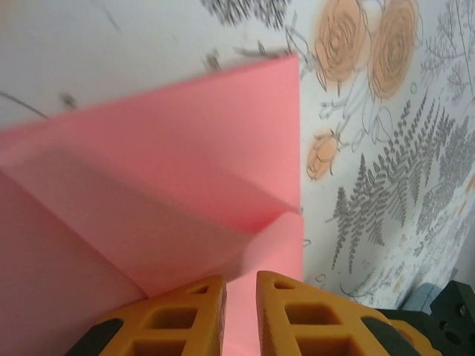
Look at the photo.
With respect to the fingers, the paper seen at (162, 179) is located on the left.
